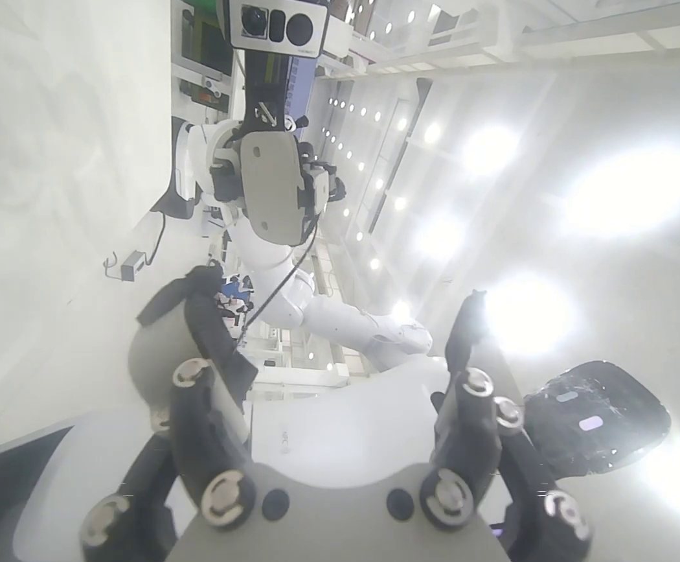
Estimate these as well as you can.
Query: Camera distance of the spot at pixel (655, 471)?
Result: 2.90 meters, roughly.
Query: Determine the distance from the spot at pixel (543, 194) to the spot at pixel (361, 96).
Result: Around 4.98 meters, point to point.
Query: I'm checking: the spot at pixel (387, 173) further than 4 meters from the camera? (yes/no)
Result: yes
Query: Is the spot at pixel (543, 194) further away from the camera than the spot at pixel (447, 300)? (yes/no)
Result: no
